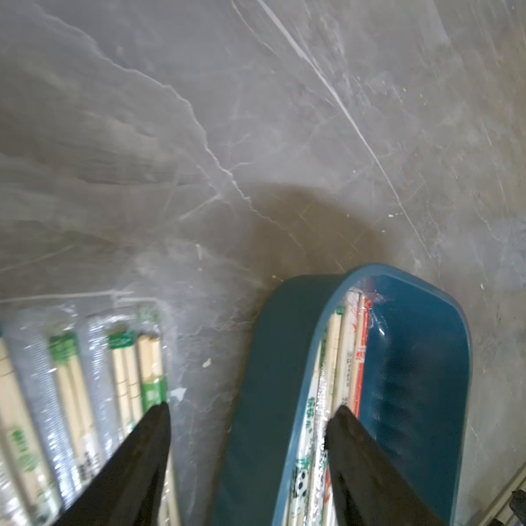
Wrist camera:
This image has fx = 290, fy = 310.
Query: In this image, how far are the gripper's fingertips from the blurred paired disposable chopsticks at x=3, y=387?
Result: 101 mm
